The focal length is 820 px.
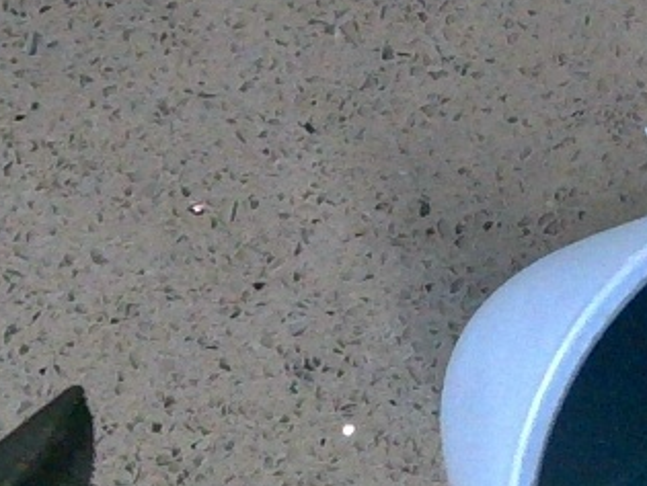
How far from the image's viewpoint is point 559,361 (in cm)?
7.9

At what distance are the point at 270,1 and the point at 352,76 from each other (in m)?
0.03

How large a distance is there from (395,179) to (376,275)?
0.02 m

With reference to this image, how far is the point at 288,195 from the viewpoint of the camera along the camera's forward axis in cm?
18.3

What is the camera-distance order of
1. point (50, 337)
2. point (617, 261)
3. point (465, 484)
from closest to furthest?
point (617, 261) < point (465, 484) < point (50, 337)

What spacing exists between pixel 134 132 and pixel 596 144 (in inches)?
4.10

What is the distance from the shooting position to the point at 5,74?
0.18 m

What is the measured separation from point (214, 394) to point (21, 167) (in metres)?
0.07

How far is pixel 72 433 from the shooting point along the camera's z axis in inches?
3.62

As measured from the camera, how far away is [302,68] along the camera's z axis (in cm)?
18.5

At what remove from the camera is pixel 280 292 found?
0.18m

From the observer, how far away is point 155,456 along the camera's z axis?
17.9 centimetres

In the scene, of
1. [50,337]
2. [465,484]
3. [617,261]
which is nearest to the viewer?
[617,261]

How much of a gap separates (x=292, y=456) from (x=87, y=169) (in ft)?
0.26

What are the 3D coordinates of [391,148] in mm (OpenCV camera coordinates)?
(15, -21, 184)

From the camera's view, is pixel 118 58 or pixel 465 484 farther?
pixel 118 58

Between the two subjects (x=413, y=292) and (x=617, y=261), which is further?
(x=413, y=292)

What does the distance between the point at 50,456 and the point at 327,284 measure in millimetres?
102

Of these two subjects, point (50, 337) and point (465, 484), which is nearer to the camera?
point (465, 484)

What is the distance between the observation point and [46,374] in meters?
0.18

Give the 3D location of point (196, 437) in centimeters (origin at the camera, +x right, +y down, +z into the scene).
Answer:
(-2.8, 4.3, 17.9)

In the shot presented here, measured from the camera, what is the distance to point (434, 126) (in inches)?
7.28

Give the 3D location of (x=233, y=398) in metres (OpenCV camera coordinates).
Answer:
(-0.020, 0.034, 0.180)
